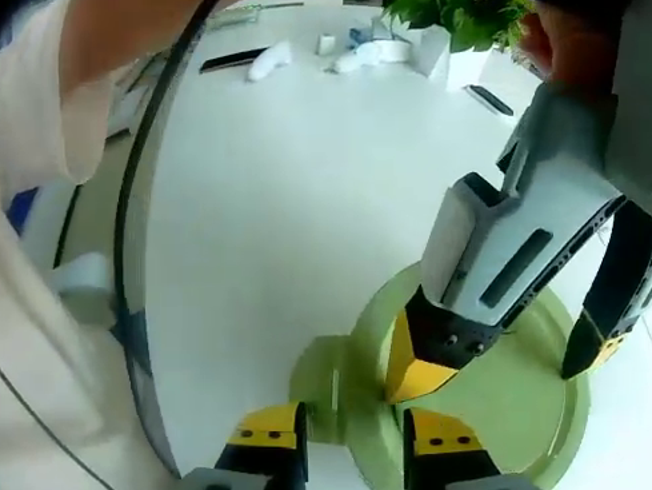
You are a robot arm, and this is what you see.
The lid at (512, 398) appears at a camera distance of 4.5 inches.
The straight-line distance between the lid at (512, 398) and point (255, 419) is 5.2 inches.
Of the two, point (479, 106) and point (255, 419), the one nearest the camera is point (255, 419).
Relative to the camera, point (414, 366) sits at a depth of 3.4 inches.
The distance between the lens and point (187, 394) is 6.9 inches.
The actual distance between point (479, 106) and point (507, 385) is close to 20.5 inches.
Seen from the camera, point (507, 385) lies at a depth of 4.6 inches.
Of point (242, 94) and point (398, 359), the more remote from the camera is point (242, 94).
